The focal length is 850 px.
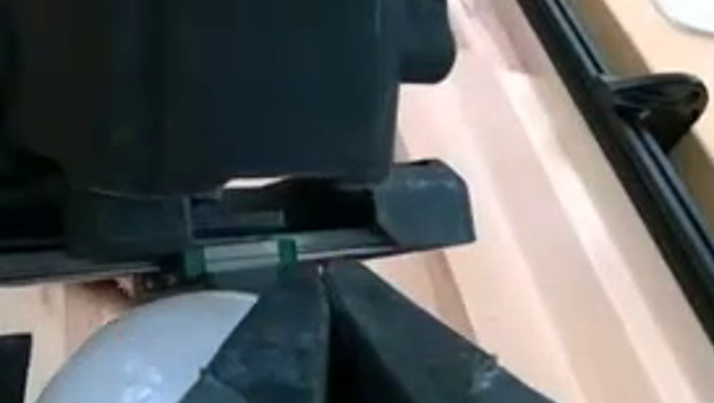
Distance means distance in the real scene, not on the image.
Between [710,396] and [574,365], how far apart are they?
0.229ft

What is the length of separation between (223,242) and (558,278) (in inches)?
10.59

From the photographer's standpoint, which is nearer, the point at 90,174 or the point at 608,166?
the point at 90,174

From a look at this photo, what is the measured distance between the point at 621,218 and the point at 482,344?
13.6cm

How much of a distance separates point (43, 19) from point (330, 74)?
41 mm

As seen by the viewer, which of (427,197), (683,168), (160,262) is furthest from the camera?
(683,168)

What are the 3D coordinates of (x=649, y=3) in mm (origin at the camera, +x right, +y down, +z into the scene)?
(202, -139, 626)

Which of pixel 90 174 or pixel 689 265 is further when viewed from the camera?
pixel 689 265

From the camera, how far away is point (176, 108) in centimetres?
10.4

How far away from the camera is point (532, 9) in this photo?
1.833ft

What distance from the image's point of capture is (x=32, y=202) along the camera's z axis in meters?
0.136

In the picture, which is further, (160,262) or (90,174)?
(160,262)

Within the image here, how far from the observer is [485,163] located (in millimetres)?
435

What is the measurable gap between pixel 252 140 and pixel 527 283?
0.978ft

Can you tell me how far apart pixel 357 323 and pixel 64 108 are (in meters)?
0.053

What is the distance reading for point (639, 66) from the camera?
54.3 cm

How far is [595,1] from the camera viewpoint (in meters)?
0.569

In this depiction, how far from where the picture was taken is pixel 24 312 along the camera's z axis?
0.273 m

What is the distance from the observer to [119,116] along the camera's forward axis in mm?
105

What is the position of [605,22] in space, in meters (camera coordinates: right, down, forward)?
(0.155, -0.114, 0.563)

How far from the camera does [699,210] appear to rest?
20.43 inches

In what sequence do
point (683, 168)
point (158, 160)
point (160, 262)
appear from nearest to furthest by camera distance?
point (158, 160) < point (160, 262) < point (683, 168)

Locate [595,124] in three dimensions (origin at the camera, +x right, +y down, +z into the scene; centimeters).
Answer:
(13.2, -4.4, 50.5)
